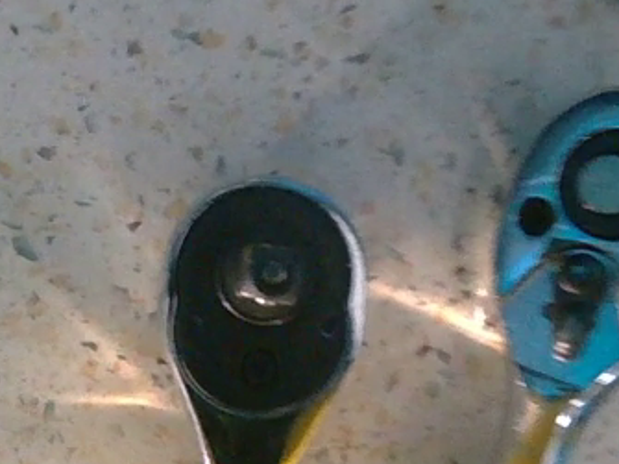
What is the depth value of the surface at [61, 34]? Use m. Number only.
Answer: 0.100
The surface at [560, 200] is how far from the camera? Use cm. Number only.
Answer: 9.6
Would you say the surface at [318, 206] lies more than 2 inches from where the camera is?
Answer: yes
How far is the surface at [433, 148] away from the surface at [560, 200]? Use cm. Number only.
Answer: 2.1
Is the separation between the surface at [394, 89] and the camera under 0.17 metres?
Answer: yes
